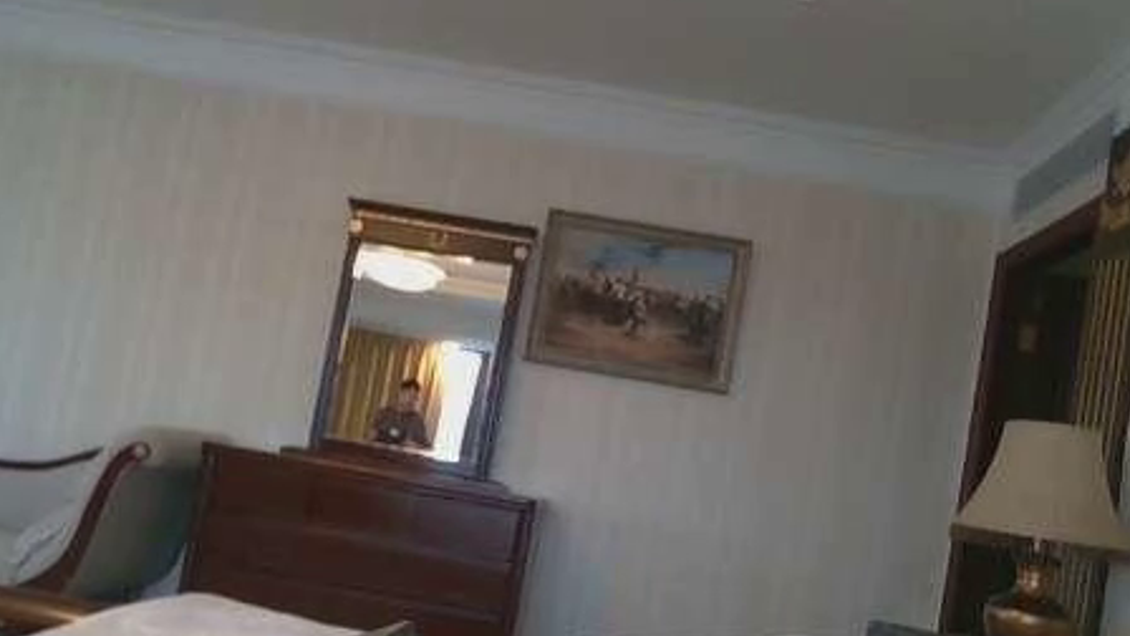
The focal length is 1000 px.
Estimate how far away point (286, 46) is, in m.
3.799
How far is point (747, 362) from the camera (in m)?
3.709
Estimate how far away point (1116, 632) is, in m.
2.402
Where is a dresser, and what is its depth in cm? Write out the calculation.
Location: (324, 538)
Edge pixels: (198, 510), (524, 576)
Size in pixels = √((524 − 198)² + (576 − 510)²) = 333 px
Real size ≈ 110.3 cm
Distance from the camera = focal length × real size ÷ size in pixels = 1000 × 110.3 ÷ 333 = 331.2 cm
